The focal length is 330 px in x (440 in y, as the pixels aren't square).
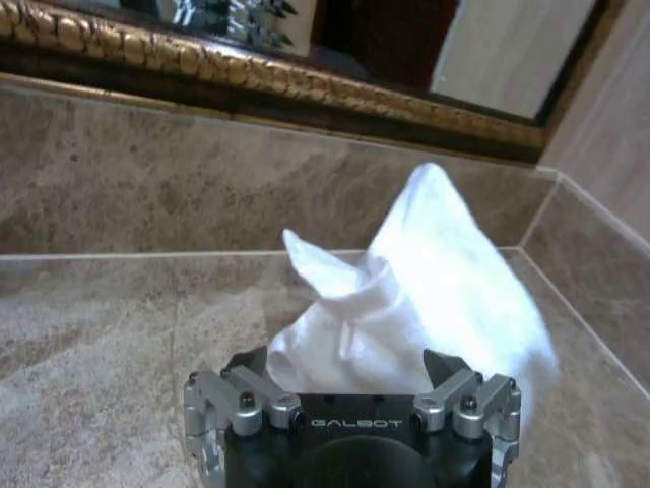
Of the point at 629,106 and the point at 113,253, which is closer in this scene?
the point at 113,253

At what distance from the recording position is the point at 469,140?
1.383 ft

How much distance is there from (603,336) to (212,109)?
593mm

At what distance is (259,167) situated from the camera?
34.0cm

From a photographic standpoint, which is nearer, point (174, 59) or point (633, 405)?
point (174, 59)

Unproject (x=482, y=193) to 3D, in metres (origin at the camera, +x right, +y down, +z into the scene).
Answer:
(0.227, -0.059, 0.492)

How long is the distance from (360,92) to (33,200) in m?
0.297

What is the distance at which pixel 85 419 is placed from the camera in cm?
24.6

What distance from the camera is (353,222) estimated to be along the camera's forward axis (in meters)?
0.428

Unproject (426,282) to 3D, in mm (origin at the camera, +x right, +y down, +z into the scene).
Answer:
(83, 23, 287)

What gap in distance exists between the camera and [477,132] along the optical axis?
41.5 centimetres

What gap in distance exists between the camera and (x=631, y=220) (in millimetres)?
487

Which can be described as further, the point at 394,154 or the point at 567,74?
the point at 567,74

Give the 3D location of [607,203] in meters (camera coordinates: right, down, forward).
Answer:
(0.429, -0.050, 0.511)

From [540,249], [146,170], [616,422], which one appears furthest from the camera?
[540,249]

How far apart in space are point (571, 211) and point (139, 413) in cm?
63.5

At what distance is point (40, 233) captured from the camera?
29.6 cm

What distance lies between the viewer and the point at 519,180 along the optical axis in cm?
50.9

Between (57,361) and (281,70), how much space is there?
255 mm

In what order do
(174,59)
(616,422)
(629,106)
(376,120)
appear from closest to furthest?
(174,59) < (376,120) < (616,422) < (629,106)

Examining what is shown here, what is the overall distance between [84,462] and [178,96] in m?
0.216

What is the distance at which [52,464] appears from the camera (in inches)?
8.86

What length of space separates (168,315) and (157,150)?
115 mm
